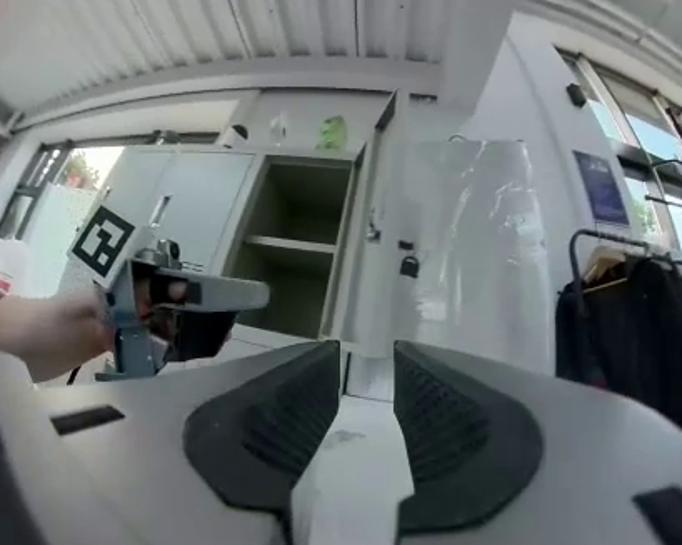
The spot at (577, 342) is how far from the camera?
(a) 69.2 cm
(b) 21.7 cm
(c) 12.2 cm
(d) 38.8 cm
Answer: a
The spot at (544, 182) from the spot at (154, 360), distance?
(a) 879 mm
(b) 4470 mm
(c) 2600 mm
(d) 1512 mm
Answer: d
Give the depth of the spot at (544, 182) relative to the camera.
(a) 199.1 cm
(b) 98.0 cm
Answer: b
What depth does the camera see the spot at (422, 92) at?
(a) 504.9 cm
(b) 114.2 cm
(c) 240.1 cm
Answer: b
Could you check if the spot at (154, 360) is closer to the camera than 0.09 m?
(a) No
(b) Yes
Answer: a
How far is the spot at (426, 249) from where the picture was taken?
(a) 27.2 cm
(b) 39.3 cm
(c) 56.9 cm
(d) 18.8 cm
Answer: c
